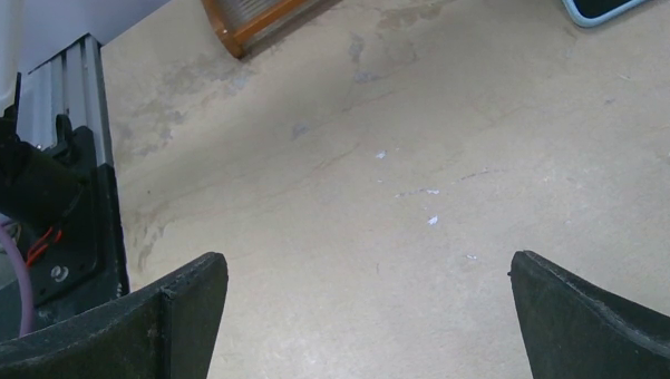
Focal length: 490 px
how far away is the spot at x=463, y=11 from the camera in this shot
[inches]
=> About 15.8 inches
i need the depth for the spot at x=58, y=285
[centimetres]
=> About 40.7 centimetres
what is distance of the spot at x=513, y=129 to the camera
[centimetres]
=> About 32.0 centimetres
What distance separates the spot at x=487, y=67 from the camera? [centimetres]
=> About 35.9 centimetres
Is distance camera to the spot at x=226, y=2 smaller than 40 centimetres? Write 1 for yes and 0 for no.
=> 0
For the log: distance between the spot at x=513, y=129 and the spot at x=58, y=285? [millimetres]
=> About 375 millimetres
